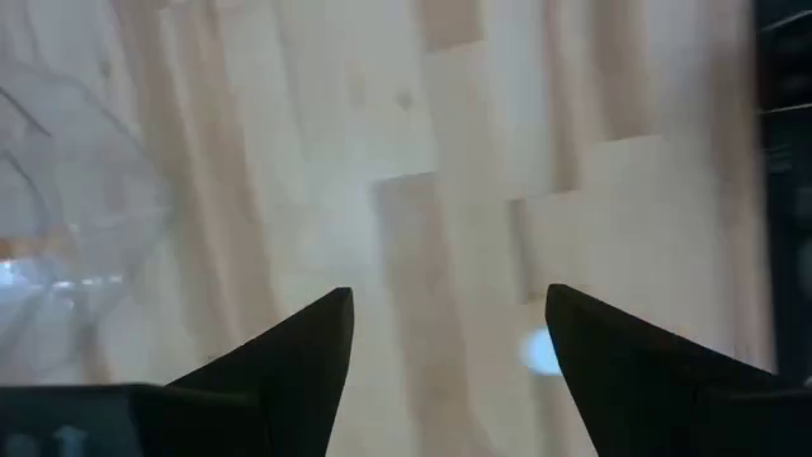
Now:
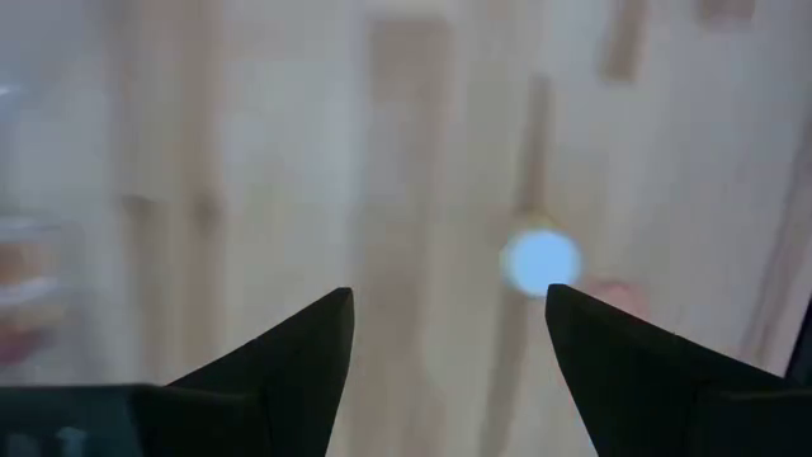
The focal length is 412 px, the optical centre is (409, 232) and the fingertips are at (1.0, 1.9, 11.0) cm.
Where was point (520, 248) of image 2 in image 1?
[534, 341]
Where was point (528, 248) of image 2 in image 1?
[538, 343]
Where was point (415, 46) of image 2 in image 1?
[413, 194]
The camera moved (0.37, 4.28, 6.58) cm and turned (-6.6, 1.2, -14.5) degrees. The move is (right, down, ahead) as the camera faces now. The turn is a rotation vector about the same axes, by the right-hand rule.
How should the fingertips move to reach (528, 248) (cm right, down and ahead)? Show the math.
Same point in image 1: (538, 343)
Lens distortion: small
With the camera's turn undone = (538, 343) rotated by (6.6, -1.2, 14.5) degrees = (500, 320)
Disparity in y = 320 - 248 = 72 px
Pixels from centre = 320 - 232 = 88 px
Depth = (focal length · move down - pixels from centre · move ahead) / disparity = (412 · 4.28 - 88 · 6.58) / 72 = (1763.36 - 579.04) / 72 = 1184.32 / 72 = 16.4 cm
Right of the camera = (x - centre x) · depth / focal length = (528 - 409) · 16.4 / 412 = 4.7 cm
Down from the camera = (y - centre y) · depth / focal length = (248 - 232) · 16.4 / 412 = 0.6 cm
From the fingertips = (right, down, depth) - fingertips = (4.7, 0.6, 16.4) - (1.0, 1.9, 11.0) = (3.7, -1.3, 5.4) cm
Would the fingertips close on that exact spot? no
